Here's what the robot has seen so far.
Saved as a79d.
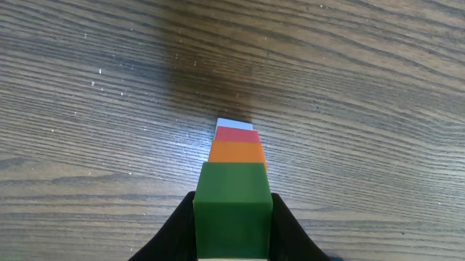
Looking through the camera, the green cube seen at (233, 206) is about three inches away.
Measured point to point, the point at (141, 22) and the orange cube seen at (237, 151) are four inches apart.
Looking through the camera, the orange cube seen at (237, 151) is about five inches away.
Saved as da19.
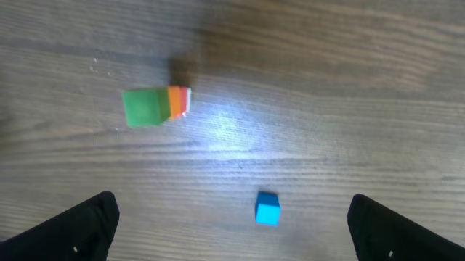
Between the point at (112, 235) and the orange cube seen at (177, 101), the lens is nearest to the point at (112, 235).
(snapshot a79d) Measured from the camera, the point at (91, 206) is eight inches away.
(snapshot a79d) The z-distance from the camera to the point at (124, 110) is seven inches.
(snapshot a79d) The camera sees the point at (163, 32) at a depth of six inches.
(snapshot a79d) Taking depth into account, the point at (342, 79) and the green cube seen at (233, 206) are five inches apart.
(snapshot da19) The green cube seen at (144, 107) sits seven inches from the camera.
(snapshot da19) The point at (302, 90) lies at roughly ten inches from the camera.
